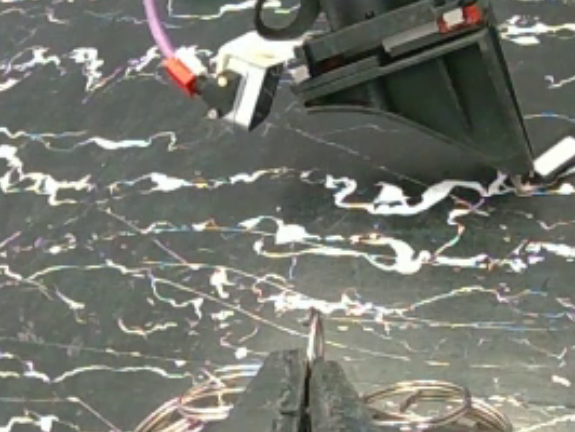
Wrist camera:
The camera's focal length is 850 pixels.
[request] distance camera the point at column 241, row 85
Measure in centimetres. Digits only.
[reply] 46.2
[request] Find the depth of the point at column 515, row 16. Measure in centimetres. Digits only.
[reply] 54.9
[request] Measure how far the point at column 388, row 124 and the point at column 515, row 16 are from each other. Measure in centimetres. Digits only.
[reply] 11.0
